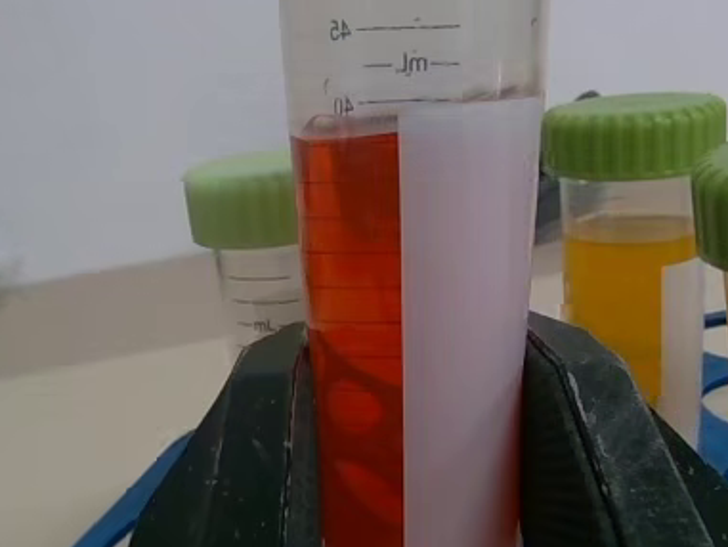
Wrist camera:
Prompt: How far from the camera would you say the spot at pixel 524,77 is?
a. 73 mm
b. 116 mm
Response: a

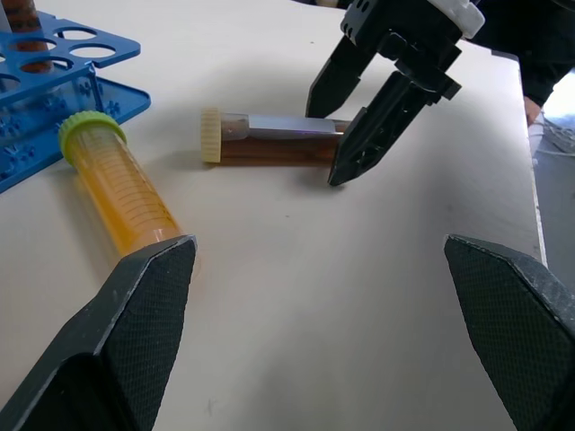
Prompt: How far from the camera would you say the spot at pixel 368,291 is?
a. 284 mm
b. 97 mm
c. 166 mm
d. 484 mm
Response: c

